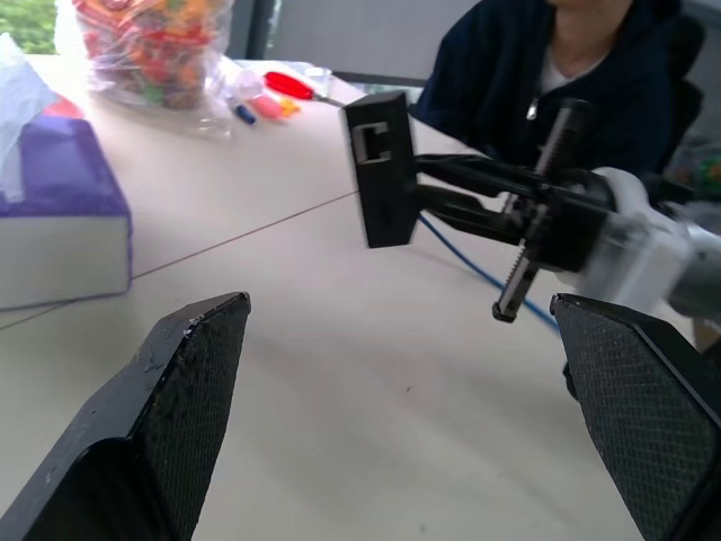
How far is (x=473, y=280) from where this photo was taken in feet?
1.334

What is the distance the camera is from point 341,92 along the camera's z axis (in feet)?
2.577

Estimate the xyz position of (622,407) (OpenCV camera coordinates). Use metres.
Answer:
(0.045, 0.023, 0.075)

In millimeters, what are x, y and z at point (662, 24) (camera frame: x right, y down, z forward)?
(537, -441, 781)

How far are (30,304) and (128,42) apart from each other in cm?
27.7

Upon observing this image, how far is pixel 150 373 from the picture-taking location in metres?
0.064

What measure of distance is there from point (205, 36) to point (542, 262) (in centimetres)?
38.9

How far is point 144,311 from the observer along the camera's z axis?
0.899 feet

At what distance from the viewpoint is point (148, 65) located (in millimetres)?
427

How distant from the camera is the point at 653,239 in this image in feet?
0.551

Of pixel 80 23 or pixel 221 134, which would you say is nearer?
pixel 80 23

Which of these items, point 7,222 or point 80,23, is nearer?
point 7,222

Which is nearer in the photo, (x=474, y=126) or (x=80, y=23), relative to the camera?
(x=80, y=23)

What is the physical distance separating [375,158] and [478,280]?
0.246m

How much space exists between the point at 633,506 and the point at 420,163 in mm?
159

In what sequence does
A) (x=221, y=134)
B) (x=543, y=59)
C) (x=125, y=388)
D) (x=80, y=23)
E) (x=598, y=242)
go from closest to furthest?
(x=125, y=388), (x=598, y=242), (x=80, y=23), (x=221, y=134), (x=543, y=59)

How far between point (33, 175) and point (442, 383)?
268 mm

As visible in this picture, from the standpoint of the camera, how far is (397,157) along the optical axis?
19.2cm

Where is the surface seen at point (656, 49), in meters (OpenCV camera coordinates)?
(0.537, -0.406, 0.798)

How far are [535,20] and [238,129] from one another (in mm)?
628

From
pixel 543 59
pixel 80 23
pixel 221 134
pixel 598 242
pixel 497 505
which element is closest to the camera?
pixel 598 242

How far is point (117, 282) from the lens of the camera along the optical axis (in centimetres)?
27.0

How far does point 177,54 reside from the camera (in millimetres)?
423
